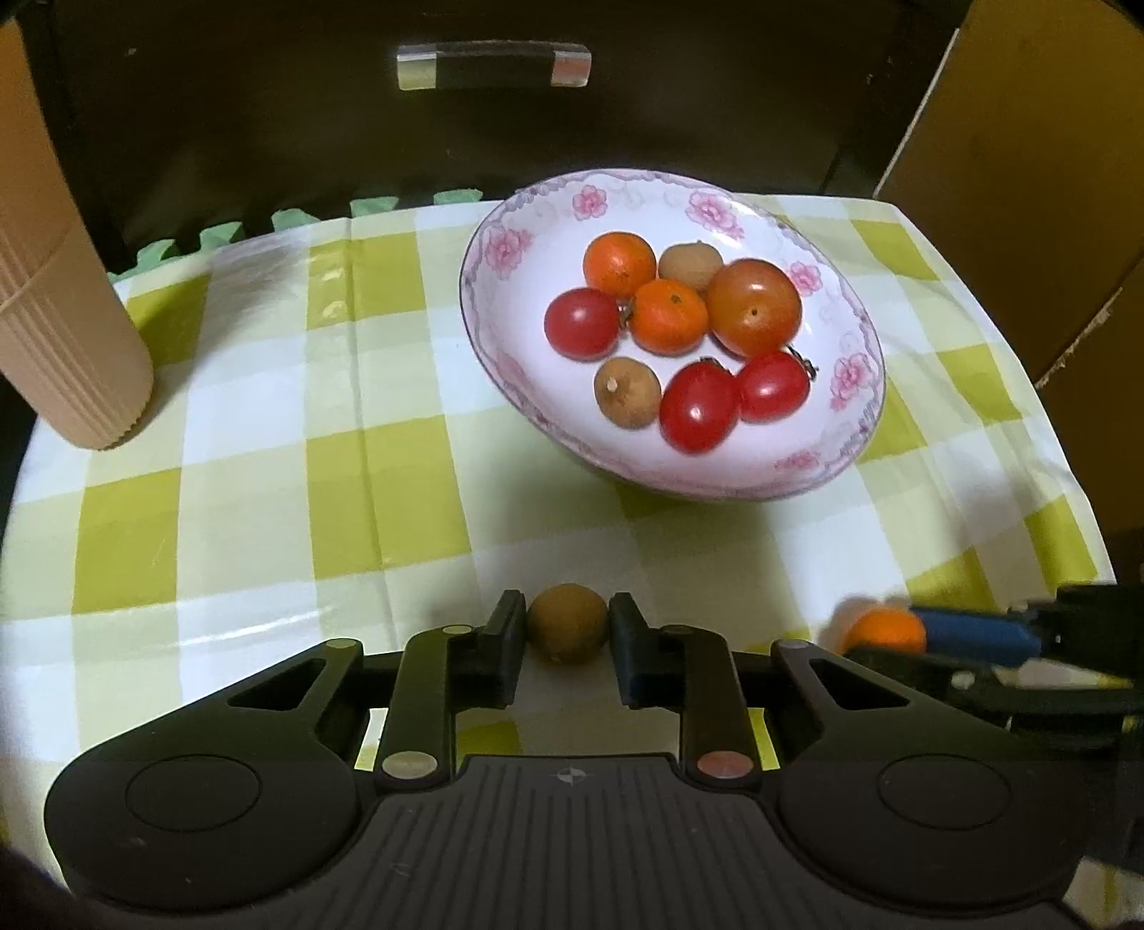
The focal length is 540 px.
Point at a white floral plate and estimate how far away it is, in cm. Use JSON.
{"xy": [846, 428], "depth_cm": 18.8}
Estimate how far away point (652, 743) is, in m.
0.155
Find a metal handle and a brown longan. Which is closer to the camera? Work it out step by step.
Metal handle: at (494, 64), depth ≈ 18.3 cm
Brown longan: at (568, 621), depth ≈ 14.0 cm
Compare the depths: 14.0 < 18.3
Answer: brown longan
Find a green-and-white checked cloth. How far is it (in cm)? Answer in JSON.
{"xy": [285, 458], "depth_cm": 17.8}
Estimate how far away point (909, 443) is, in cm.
22.5
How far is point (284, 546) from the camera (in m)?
0.164
